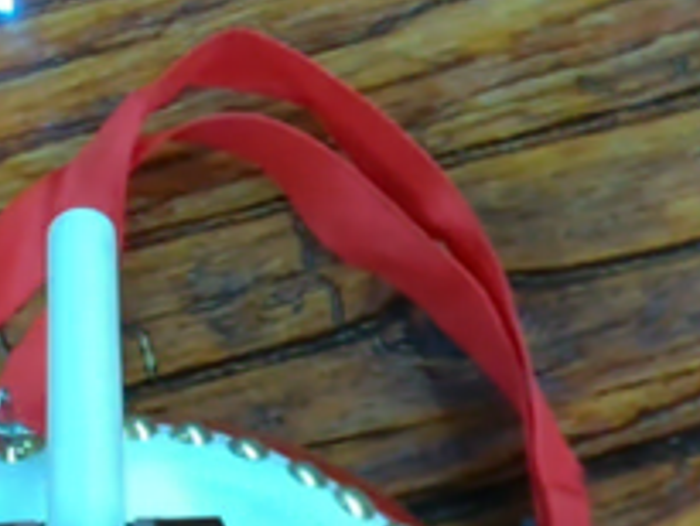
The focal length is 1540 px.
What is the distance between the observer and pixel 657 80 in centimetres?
48.2

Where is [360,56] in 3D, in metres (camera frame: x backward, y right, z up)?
(-0.486, 0.004, 0.065)

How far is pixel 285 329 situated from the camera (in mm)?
456

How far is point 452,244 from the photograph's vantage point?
45.0 centimetres

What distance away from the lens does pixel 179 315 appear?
18.03 inches

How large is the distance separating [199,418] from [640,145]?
153 millimetres

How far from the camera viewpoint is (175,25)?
1.605 feet

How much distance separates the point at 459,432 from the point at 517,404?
0.70 inches

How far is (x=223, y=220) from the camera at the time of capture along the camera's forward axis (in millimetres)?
469

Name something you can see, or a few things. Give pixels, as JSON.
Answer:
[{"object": "drumstick", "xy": [83, 370]}]

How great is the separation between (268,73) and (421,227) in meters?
0.07

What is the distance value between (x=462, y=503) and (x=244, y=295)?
3.35 inches

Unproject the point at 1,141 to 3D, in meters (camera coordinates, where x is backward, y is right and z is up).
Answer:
(-0.476, -0.109, 0.038)

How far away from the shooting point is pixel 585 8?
49.1 cm

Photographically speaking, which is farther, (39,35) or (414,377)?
(39,35)

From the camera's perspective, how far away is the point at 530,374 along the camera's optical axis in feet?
1.41
